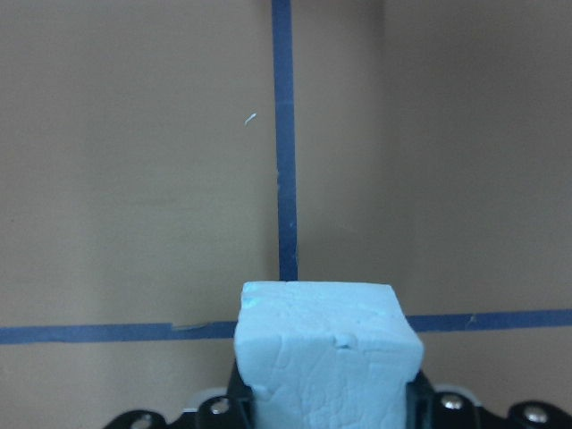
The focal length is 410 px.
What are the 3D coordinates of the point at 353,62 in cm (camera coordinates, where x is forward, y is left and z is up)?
(21.5, -3.4, 8.0)

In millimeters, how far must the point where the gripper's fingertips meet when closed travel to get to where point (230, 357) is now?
86

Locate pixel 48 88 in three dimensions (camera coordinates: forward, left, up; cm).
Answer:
(21.4, 12.4, 6.6)

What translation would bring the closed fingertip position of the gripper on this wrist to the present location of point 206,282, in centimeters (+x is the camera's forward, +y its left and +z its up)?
(6.5, 5.7, 2.1)

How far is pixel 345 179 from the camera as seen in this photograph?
8.71 inches

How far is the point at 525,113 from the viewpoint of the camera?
0.719 ft

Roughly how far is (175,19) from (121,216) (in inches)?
4.18

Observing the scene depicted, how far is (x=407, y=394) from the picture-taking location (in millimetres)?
131

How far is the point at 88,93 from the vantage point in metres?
0.214

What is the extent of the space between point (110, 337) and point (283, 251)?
0.349 ft

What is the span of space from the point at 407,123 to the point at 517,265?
99 millimetres

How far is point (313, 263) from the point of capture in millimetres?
225

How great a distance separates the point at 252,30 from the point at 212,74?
30mm

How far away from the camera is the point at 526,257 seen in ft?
0.745

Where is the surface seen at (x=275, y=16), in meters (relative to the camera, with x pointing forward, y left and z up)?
(0.212, 0.006, 0.102)

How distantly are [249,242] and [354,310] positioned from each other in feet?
0.299

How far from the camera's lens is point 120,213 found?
0.221m

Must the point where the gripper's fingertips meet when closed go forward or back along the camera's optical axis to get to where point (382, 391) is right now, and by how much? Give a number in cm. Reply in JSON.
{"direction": "back", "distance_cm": 2.9}

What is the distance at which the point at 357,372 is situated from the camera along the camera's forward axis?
0.429 feet

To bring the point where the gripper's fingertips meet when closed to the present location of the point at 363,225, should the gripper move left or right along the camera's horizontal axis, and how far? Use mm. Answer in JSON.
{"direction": "right", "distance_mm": 28}

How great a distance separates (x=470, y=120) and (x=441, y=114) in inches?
0.63

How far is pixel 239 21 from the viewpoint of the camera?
0.695 ft
